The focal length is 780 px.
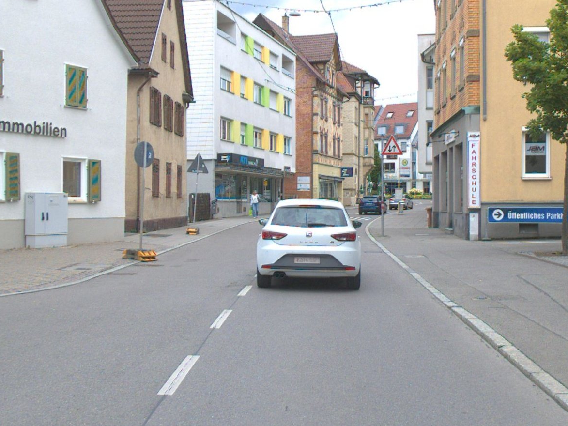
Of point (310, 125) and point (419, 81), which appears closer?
point (419, 81)

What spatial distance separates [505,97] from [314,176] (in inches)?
1807

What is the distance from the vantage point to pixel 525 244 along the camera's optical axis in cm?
2282

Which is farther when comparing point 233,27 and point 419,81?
point 233,27

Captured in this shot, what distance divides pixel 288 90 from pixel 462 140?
36.6m

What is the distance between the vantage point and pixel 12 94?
808 inches

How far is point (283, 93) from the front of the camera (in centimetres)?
6176

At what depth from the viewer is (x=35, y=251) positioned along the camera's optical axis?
20258mm

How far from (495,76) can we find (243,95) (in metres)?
28.8

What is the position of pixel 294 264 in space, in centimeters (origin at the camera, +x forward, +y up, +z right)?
(1181, -74, 17)

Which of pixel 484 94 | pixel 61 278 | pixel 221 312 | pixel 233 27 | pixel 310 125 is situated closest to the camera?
pixel 221 312

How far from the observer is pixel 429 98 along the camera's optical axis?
136ft

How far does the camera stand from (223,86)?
49.7 meters

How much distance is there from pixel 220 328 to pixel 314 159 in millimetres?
63337

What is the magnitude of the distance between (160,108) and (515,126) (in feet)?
46.7

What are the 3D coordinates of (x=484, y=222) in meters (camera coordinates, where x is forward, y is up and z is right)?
(26.49, -0.33, 6.86)

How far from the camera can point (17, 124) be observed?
67.5 feet

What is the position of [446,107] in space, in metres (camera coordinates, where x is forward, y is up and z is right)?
(32.36, 4.21, 6.81)

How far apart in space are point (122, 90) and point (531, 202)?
13.9 meters

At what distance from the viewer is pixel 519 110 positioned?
26.3m

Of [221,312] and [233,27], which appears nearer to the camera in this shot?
[221,312]

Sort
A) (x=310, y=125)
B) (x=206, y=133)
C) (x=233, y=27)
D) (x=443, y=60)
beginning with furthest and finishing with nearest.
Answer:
(x=310, y=125)
(x=233, y=27)
(x=206, y=133)
(x=443, y=60)

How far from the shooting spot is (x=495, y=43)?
26424 millimetres
